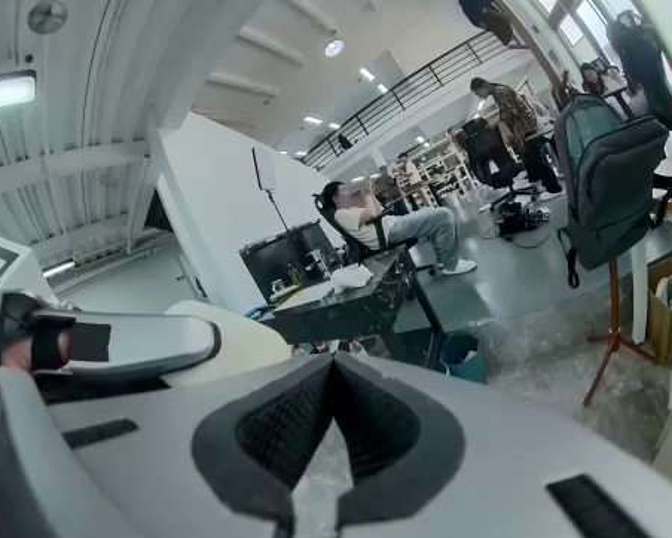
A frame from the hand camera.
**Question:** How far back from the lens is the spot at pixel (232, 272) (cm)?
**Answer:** 181.0 centimeters

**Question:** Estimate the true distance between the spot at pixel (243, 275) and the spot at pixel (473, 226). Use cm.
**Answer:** 268.0 centimeters

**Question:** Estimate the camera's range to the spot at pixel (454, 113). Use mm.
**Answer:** 5094 millimeters

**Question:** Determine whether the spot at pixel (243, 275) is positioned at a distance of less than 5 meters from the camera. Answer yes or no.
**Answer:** Yes

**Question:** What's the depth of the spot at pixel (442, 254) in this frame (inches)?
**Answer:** 68.6 inches

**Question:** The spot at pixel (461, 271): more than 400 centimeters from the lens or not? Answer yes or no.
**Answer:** No

